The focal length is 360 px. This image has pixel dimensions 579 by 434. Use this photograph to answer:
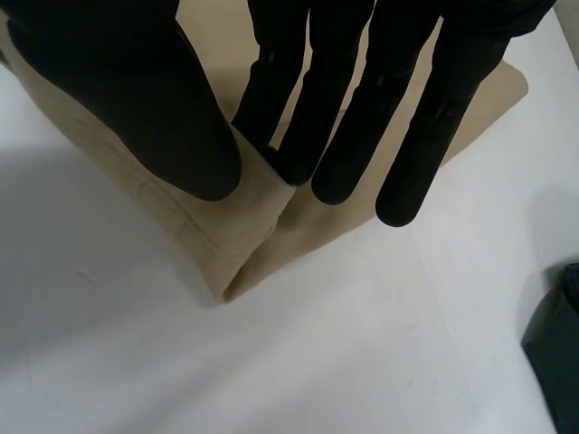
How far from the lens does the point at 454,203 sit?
29.3 cm

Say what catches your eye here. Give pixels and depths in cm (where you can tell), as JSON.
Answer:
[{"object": "dark folded garment", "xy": [556, 353], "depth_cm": 29.3}, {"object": "tan garment", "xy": [236, 235]}]

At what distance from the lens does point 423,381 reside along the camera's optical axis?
0.230 m

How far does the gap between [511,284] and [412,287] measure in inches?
5.12

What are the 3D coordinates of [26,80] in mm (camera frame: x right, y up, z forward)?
(-109, 56, 148)

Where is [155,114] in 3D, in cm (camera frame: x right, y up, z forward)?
(-2.5, 1.9, 6.9)

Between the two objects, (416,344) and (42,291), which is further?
(416,344)

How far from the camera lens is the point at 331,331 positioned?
7.94 inches

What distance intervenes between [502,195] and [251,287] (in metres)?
0.280

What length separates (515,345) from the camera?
29.1 cm

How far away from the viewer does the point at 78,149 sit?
0.521ft

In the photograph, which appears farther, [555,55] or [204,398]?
[555,55]

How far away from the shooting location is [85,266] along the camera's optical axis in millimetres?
150

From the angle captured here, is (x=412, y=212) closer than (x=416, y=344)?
Yes

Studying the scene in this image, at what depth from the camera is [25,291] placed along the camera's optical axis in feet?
0.454

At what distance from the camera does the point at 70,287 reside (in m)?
0.146

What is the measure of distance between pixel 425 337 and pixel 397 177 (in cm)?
15.7
